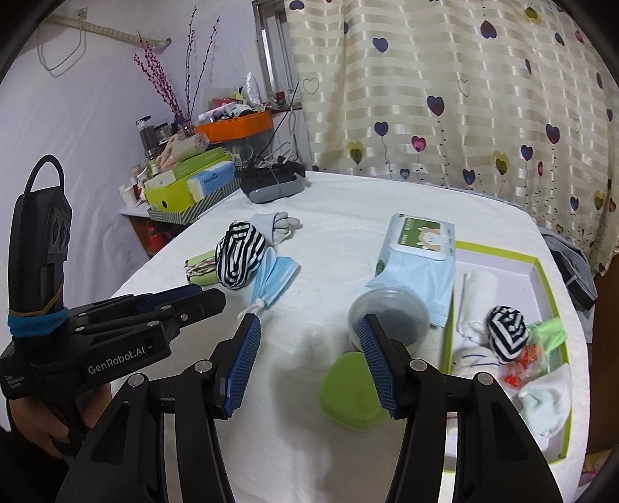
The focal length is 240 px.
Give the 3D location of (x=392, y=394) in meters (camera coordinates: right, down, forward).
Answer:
(0.029, 0.046, 0.068)

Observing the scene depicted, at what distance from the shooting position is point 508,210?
38.8cm

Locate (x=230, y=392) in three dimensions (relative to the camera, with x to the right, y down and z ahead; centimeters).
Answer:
(-2.6, 4.4, 6.7)

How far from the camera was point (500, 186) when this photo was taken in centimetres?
54.2

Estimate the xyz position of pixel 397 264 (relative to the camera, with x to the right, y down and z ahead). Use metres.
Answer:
(0.089, 0.005, 0.224)

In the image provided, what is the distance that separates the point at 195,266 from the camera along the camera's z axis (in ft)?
1.05

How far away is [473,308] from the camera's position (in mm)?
205

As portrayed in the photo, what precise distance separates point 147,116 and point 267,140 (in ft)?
2.20

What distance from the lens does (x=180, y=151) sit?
647 mm

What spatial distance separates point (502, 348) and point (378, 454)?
0.453 feet

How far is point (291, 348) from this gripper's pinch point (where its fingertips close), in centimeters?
12.5

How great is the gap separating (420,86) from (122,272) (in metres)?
1.47

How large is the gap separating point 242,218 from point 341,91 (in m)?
0.47

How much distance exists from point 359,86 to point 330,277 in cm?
57.7

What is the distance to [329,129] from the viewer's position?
2.052ft

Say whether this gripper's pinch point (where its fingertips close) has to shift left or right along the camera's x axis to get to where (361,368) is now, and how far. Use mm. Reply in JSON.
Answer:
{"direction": "right", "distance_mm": 37}

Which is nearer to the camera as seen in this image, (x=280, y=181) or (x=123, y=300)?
(x=123, y=300)

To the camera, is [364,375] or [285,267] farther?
[285,267]

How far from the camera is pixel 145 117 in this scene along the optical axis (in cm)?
80.3

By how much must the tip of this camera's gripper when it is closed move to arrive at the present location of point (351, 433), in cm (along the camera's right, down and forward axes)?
(3.6, 11.0, 3.0)

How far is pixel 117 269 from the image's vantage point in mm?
928

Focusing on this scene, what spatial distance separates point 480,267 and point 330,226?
0.26 meters

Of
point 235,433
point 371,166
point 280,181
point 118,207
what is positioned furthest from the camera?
point 118,207

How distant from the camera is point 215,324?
0.28m

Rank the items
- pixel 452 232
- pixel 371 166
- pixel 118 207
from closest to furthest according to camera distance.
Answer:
pixel 452 232
pixel 371 166
pixel 118 207

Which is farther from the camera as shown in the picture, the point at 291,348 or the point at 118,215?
the point at 118,215

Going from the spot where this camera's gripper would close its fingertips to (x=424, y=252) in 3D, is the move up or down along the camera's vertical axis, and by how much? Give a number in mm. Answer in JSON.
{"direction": "up", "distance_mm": 43}
